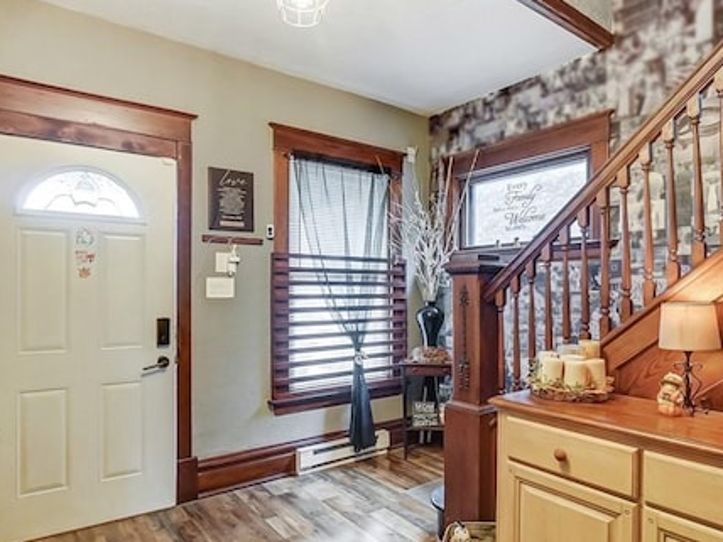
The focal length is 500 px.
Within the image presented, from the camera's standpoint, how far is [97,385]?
3024 millimetres

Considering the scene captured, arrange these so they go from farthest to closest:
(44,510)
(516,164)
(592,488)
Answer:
(516,164)
(44,510)
(592,488)

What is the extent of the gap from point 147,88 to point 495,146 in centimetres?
254

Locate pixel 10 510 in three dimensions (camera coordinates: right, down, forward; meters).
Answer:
(-1.85, 1.28, 2.78)

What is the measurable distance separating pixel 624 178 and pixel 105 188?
2811 mm

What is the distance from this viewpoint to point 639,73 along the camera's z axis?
311cm

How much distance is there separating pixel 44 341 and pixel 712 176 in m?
3.87

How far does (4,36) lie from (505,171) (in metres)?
3.31

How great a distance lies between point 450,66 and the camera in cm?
367

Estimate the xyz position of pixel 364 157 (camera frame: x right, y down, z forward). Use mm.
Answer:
(36, -929, 4187)

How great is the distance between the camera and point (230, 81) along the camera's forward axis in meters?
3.56

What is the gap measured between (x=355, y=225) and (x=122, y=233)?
1.73m

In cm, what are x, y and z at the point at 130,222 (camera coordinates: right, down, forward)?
(-137, -29, 315)

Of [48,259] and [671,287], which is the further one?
[48,259]

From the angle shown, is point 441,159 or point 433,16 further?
point 441,159

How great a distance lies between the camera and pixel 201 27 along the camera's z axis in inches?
126

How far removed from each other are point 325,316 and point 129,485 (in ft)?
5.54

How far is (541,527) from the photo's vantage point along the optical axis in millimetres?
1754

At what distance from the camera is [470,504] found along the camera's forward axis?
2.37 meters

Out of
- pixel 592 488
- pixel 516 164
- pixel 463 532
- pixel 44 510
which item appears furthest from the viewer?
pixel 516 164

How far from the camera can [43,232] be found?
291 centimetres

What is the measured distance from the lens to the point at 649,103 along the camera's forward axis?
306 cm

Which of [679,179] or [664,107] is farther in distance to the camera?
[679,179]
